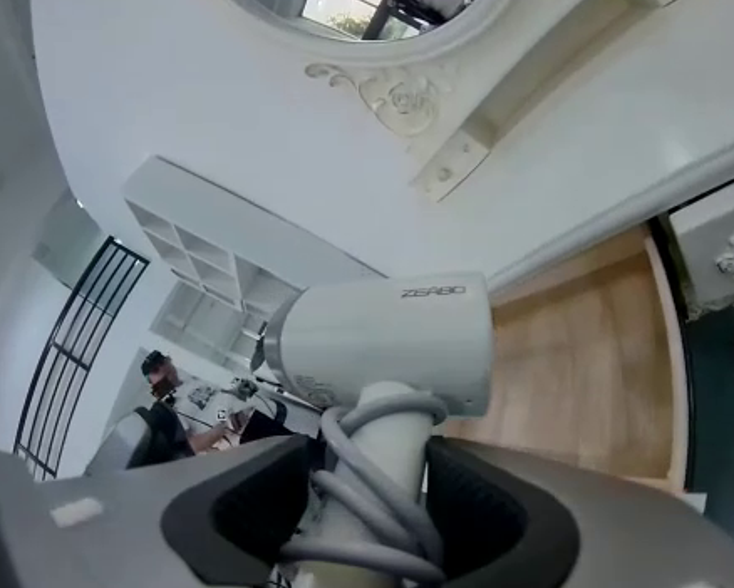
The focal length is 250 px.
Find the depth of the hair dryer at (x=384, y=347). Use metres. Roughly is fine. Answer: The camera is 0.10 m from the hair dryer at (x=384, y=347).
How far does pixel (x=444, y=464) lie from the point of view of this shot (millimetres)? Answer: Close to 80 mm.
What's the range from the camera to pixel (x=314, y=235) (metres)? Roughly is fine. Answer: Approximately 1.11 m.
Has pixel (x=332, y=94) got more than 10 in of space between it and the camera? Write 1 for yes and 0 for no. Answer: 1
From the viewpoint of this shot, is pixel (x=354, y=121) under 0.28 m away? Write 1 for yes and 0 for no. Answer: 0
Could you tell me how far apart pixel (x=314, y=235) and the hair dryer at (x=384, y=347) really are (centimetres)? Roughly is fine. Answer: About 108 cm, straight-line.
